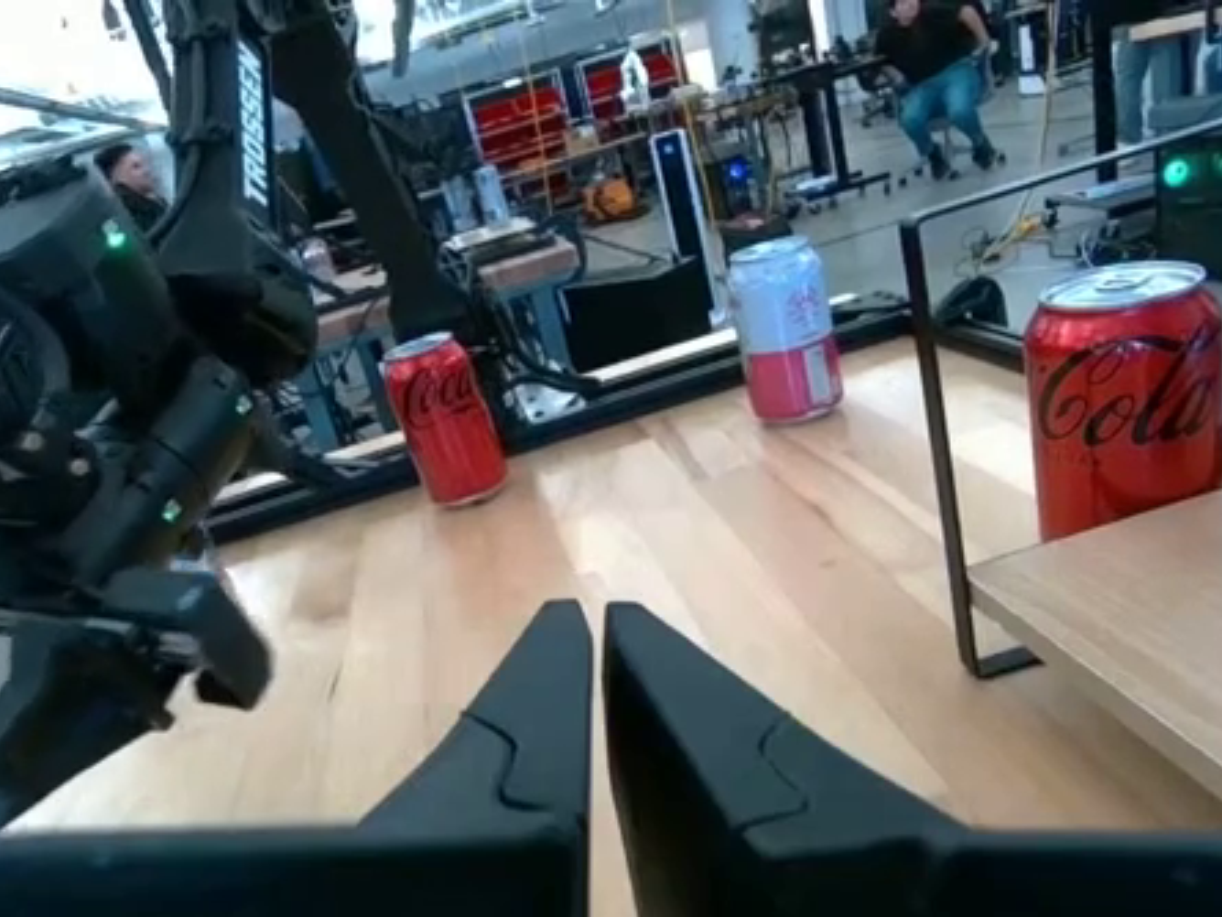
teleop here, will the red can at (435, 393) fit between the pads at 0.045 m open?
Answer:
no
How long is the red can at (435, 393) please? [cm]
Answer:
12.4 cm
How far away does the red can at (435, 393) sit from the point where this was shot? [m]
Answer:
0.632 m
